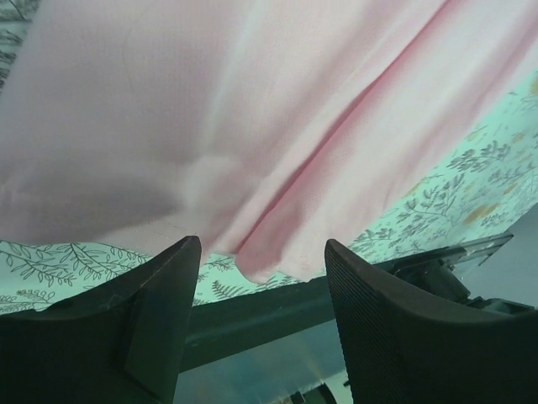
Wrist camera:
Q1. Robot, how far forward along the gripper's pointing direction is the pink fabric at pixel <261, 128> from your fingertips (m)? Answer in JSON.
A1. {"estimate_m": 0.046}

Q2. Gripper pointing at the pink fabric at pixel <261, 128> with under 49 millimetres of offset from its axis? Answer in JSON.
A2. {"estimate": true}

